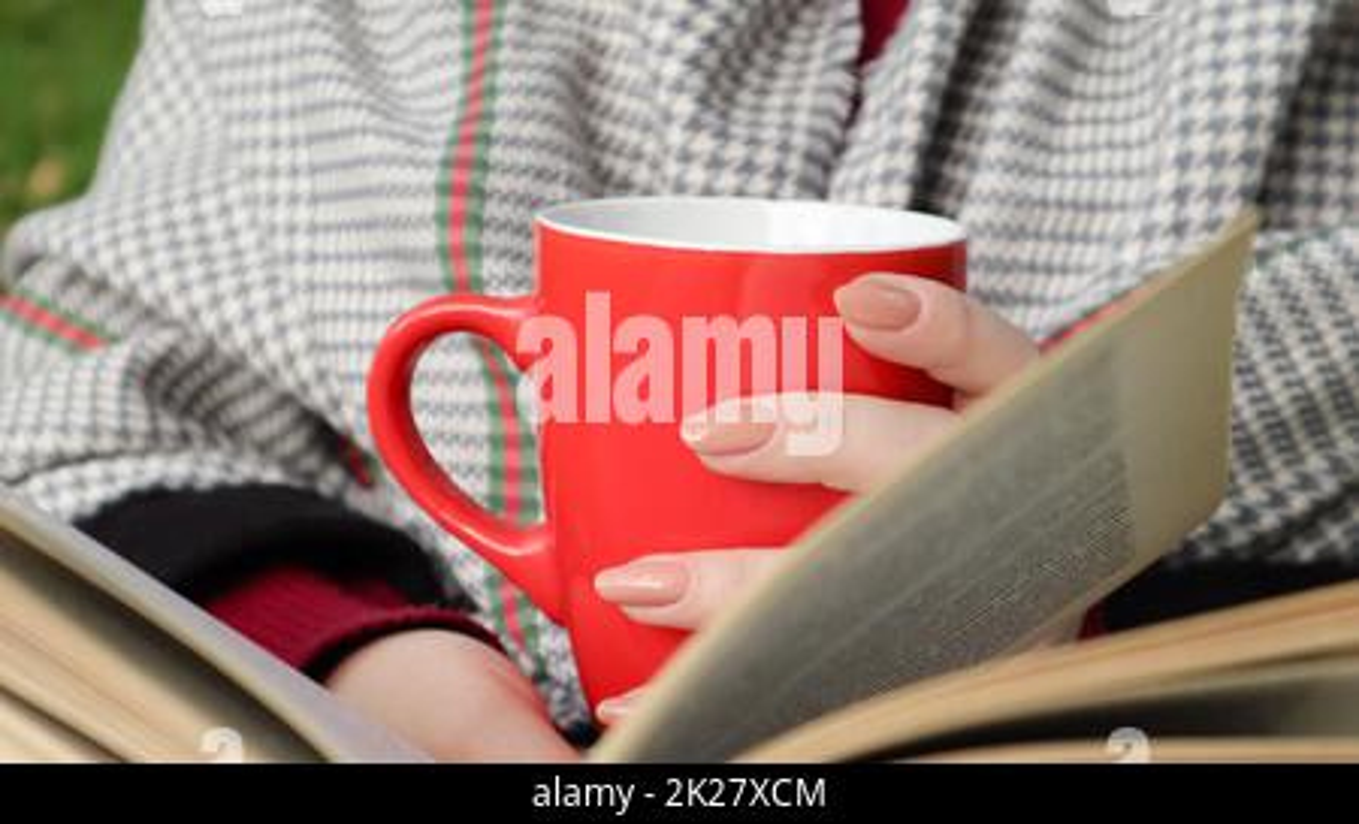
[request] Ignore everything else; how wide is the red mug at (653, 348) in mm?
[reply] 109
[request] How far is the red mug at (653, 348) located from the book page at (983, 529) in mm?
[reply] 95
